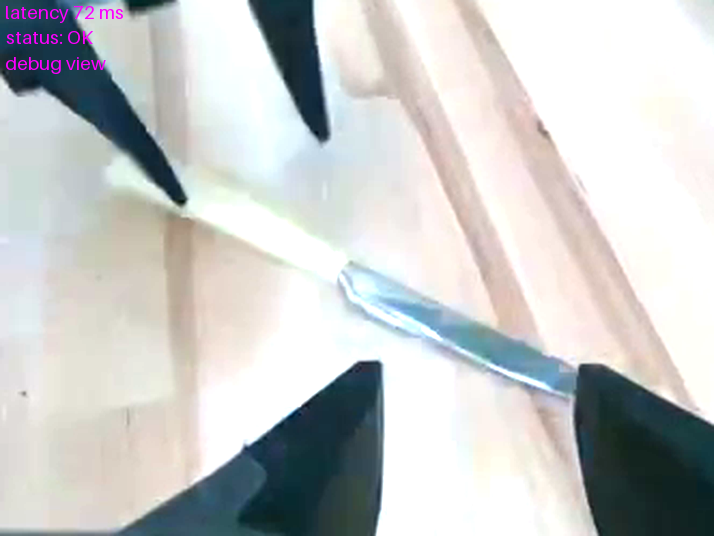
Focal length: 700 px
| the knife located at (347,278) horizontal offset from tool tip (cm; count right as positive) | -3.8 |
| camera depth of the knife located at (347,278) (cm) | 26.7 |
